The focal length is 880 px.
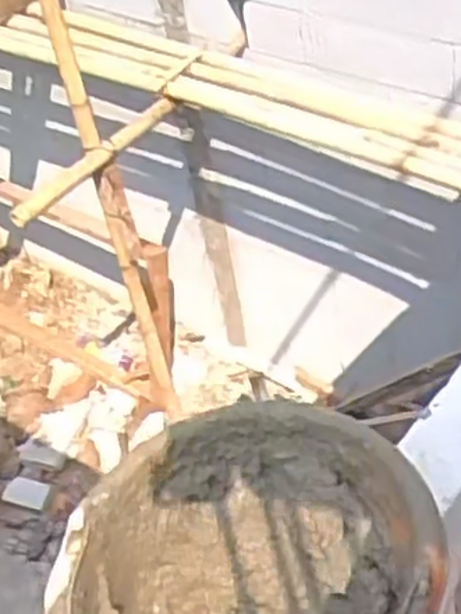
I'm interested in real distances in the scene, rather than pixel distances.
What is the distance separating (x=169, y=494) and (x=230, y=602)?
0.10 meters

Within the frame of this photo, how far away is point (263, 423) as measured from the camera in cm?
65.2

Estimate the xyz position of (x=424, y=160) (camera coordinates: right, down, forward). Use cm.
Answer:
(58.7, -44.4, 264.7)

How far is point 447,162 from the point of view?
2.64 metres

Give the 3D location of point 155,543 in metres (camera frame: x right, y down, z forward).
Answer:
(-0.054, 0.172, 0.642)

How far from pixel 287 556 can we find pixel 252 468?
70 millimetres

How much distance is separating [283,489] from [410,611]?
16.5 centimetres

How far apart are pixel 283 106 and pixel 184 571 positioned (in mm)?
2414

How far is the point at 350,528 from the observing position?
0.63 meters

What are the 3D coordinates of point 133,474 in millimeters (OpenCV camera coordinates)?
(-68, 118, 629)

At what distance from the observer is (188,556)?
2.164 feet

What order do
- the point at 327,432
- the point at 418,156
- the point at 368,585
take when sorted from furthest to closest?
the point at 418,156
the point at 327,432
the point at 368,585

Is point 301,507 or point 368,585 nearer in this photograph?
point 368,585

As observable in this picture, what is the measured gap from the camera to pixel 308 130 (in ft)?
9.41

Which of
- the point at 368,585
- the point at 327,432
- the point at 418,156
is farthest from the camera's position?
the point at 418,156

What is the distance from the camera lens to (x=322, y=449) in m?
0.64

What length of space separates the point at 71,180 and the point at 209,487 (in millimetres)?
2295

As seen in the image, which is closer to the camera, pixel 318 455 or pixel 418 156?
pixel 318 455

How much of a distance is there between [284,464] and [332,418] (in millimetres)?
52

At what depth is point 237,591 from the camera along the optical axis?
0.66 metres

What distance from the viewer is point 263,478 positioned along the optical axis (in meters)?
0.66

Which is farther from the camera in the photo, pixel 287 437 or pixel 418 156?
pixel 418 156

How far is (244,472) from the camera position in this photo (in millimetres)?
661
